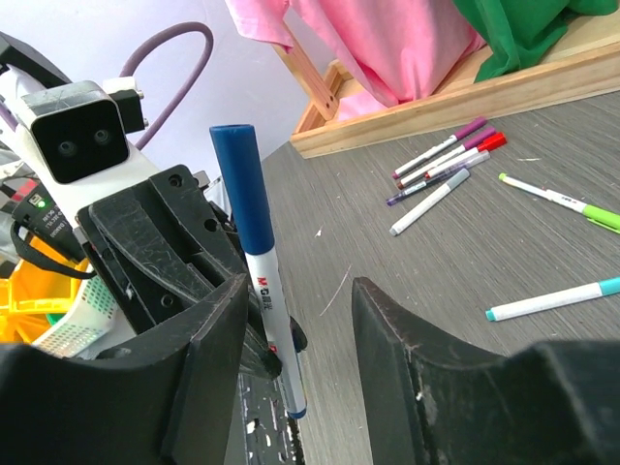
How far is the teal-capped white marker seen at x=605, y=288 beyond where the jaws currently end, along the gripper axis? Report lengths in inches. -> 3.4 in
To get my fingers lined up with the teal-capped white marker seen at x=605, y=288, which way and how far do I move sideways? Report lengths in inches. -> 10.0 in to the right
